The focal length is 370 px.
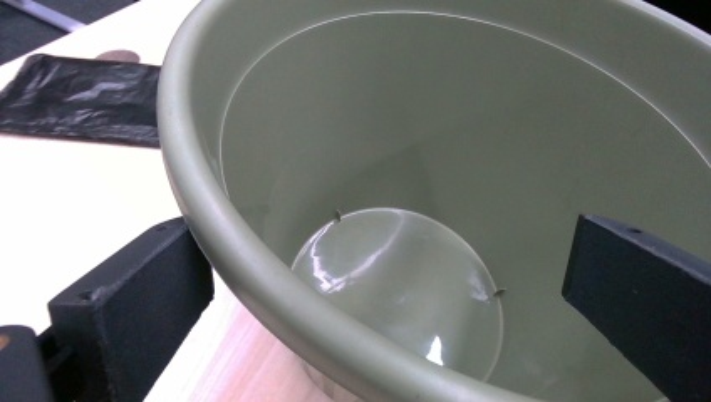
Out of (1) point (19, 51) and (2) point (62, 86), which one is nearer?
(2) point (62, 86)

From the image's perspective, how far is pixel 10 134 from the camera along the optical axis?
13.21 inches

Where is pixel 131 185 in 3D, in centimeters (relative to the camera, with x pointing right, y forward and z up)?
(-19.5, 31.5, 1.4)

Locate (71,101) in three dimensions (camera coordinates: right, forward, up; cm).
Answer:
(-28.8, 36.6, 10.2)

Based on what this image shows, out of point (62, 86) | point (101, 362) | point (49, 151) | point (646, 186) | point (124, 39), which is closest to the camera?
point (101, 362)

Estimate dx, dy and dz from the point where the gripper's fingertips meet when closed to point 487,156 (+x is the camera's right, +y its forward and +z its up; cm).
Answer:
(6.9, 10.4, 3.4)

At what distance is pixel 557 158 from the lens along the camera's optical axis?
19.8cm

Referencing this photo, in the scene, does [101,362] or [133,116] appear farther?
[133,116]

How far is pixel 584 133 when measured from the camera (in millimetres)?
187

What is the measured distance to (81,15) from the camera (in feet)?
5.23

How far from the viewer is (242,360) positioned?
0.789 ft

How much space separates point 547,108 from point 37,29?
2.06 meters

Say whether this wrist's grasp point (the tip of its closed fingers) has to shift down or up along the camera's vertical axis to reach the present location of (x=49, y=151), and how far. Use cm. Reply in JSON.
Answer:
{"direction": "up", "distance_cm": 5.3}

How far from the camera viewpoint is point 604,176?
0.18 meters

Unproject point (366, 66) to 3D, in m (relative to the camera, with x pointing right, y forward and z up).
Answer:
(0.006, 0.192, 0.071)

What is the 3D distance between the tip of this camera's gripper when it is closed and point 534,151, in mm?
133

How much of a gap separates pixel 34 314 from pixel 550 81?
352mm

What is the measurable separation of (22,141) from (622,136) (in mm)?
464

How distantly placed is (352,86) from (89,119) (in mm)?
305

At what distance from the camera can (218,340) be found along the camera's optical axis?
0.25 m

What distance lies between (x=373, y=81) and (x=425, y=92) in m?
0.03

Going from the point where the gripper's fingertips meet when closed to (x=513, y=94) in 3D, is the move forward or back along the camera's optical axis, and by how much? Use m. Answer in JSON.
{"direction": "forward", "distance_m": 0.085}

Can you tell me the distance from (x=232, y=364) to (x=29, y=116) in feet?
1.05

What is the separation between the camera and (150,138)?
34.6cm

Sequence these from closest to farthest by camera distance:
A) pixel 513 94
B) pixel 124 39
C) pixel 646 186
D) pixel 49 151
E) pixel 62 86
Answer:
pixel 646 186 → pixel 513 94 → pixel 49 151 → pixel 62 86 → pixel 124 39

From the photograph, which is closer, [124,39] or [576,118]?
[576,118]

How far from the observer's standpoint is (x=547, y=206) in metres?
0.20
